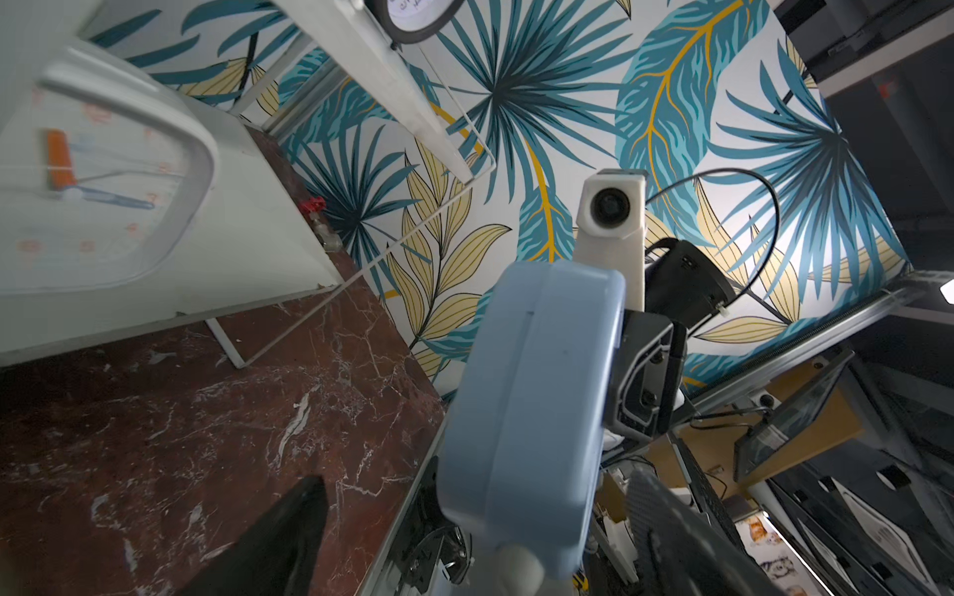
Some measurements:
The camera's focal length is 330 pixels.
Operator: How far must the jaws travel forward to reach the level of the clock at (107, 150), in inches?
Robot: 3.0 in
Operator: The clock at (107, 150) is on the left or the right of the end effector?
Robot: left
